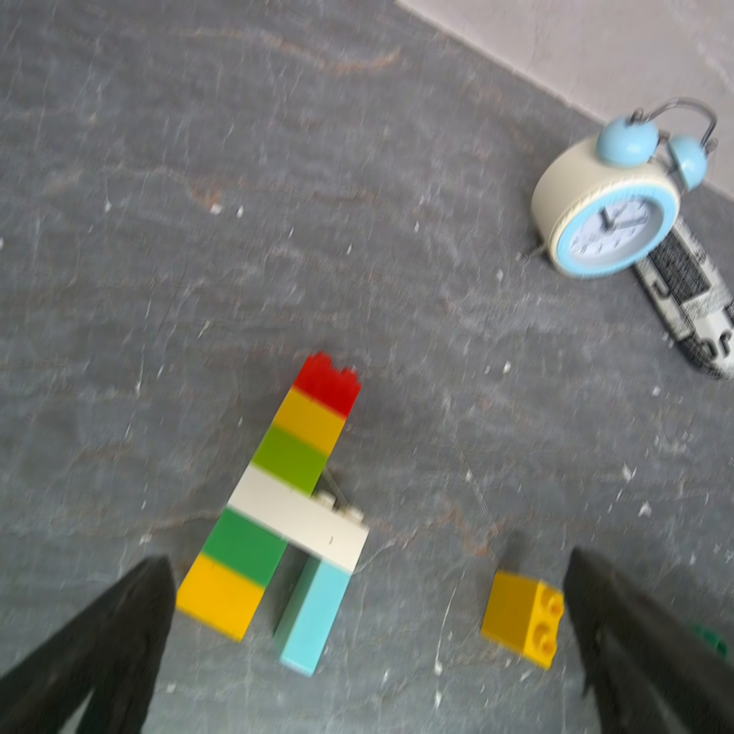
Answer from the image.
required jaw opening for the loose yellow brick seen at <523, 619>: 1.5 in
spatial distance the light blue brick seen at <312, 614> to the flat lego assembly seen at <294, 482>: 2.0 in
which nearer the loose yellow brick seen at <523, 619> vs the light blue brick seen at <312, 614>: the light blue brick
